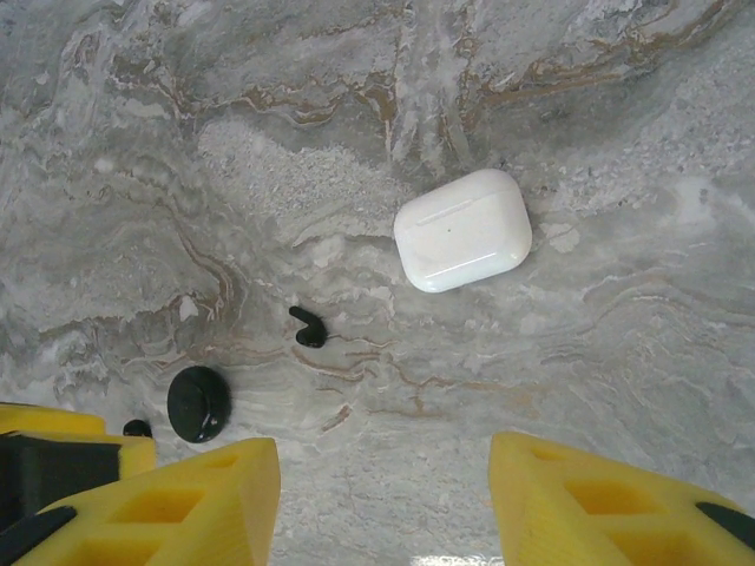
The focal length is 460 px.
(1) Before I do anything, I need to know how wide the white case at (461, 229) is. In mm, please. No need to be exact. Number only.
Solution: 57
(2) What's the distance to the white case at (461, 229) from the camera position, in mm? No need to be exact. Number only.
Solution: 193
